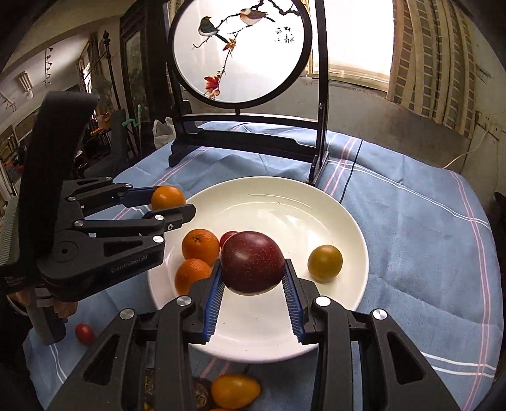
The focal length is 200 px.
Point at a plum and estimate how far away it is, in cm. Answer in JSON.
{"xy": [252, 262], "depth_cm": 9.9}
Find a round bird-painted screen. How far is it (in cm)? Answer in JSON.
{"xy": [240, 51], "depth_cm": 25.6}
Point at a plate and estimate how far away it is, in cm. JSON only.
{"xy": [275, 196], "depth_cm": 29.3}
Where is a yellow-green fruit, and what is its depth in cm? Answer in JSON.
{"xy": [325, 263], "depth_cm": 18.3}
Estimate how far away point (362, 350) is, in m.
0.056
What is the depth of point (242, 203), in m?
0.296
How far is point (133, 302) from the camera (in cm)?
19.5
